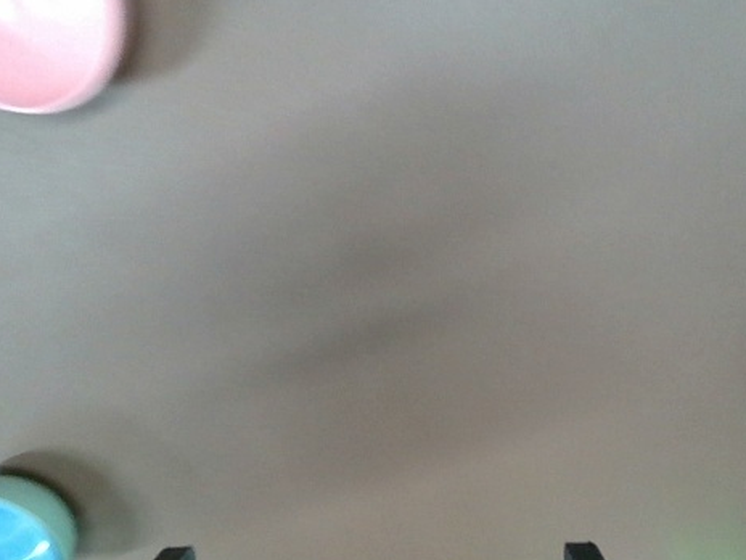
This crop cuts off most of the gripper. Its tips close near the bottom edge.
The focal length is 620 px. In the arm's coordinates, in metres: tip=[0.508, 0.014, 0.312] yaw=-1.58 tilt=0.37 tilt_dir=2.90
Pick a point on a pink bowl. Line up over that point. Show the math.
Pink bowl: pixel (12, 18)
Going straight down, the gripper lands at: (444, 205)
Gap right in the image ≈ -0.278 m
Gap up in the image ≈ 0.123 m
Image right, in the arm's axes = (cos(yaw), sin(yaw)) = (cos(-1.58), sin(-1.58)) = (-0.009, -1.000)
Image up, in the arm's axes = (-sin(yaw), cos(yaw)) = (1.000, -0.009)
Move = gap right × image right + gap up × image up = -0.278 × (-0.009, -1.000) + 0.123 × (1.000, -0.009) = (0.126, 0.277) m
Goal = tip + move = (0.508, 0.014) + (0.126, 0.277) = (0.634, 0.291) m
Length of the move = √(0.126² + 0.277²) = 0.304 m
Lined up before moving (within 0.02 m)? 0.304 ≥ 0.02, so no
